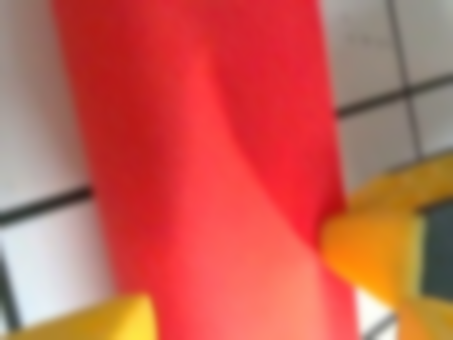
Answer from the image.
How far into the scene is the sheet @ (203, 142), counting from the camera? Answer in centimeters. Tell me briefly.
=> About 15.0 centimeters.
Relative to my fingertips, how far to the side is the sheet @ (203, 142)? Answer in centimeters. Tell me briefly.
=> Just about 2.0 centimeters to the left.
